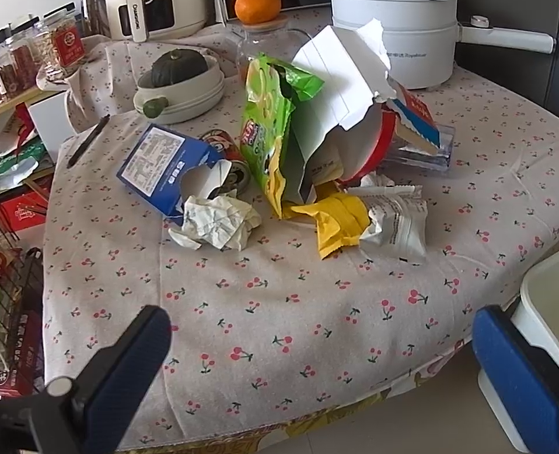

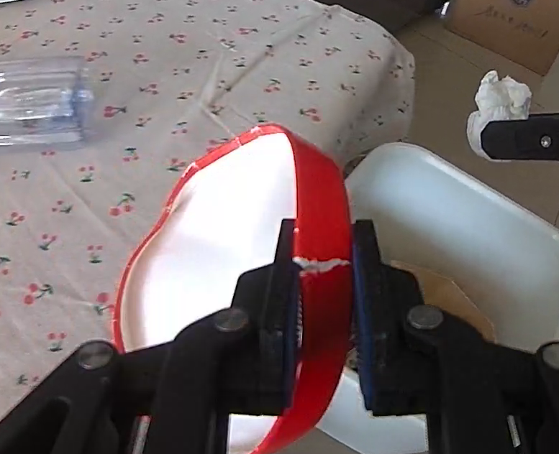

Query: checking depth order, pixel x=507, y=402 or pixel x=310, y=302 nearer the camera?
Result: The nearer one is pixel x=507, y=402.
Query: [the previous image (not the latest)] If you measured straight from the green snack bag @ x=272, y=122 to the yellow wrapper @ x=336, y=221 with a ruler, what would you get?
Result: About 11.1cm, straight-line.
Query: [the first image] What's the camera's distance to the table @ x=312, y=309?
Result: That's 28.5cm.
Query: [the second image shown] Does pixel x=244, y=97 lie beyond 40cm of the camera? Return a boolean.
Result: false
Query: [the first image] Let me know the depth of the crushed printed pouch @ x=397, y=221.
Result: Maybe 30.1cm.
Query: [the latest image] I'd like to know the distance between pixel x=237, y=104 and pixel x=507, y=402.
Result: Close to 28.5cm.
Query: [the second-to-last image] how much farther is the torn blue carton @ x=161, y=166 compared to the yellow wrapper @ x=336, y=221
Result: 9.2cm farther.
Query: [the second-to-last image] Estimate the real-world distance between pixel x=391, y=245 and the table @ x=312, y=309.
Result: Somewhere around 8.8cm.
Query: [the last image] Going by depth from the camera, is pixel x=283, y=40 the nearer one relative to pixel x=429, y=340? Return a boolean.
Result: false
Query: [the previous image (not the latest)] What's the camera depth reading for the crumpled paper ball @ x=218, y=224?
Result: About 33.8cm.
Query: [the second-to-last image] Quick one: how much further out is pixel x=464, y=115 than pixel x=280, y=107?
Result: It's 17.4cm deeper.
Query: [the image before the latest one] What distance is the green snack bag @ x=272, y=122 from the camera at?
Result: Looks like 32.8cm.
